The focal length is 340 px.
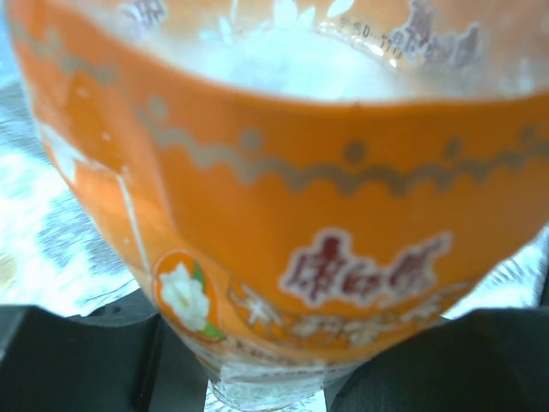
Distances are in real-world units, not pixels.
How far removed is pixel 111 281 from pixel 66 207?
2.76 inches

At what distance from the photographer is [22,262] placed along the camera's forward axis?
24.9 centimetres

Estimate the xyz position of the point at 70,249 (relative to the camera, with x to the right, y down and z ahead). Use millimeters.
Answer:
(-146, 30, 247)

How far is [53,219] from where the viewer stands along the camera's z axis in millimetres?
254

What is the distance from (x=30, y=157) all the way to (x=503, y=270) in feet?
1.175

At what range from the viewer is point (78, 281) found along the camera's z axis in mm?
241

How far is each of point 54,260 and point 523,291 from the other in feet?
1.055

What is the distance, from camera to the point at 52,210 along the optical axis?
25.6 cm

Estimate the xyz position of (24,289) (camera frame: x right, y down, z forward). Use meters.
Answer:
(-0.178, 0.059, 0.243)

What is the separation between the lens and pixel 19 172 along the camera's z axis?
26.8 cm

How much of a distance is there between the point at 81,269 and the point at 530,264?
30.5 cm

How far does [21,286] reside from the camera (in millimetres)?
244

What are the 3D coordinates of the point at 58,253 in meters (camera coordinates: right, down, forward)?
(-0.155, 0.033, 0.247)

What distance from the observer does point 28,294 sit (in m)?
0.242

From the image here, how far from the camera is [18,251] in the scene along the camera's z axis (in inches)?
9.88

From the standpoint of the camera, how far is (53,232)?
0.252 metres
